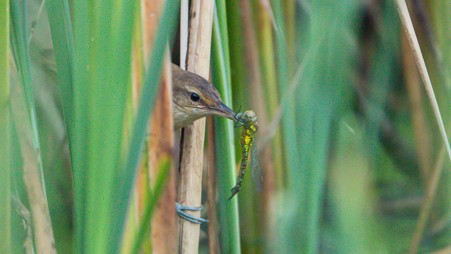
the dragonfly camera distance (cm)	40
camera depth of point 222,57 (cm)	34
distance camera to point 92,228 (cm)	23
